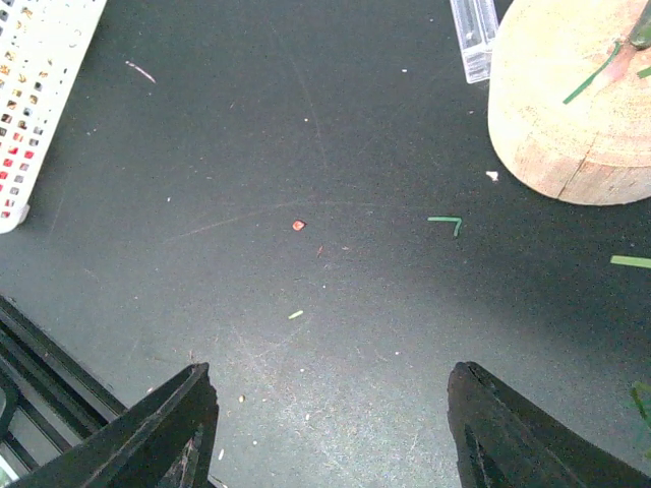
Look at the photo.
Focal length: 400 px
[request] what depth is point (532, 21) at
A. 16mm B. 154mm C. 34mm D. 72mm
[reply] B. 154mm
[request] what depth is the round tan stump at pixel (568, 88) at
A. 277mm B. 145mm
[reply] B. 145mm
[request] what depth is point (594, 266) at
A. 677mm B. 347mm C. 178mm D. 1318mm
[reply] C. 178mm
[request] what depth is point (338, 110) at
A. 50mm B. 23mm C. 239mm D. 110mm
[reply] C. 239mm
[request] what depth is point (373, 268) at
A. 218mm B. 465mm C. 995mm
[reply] A. 218mm
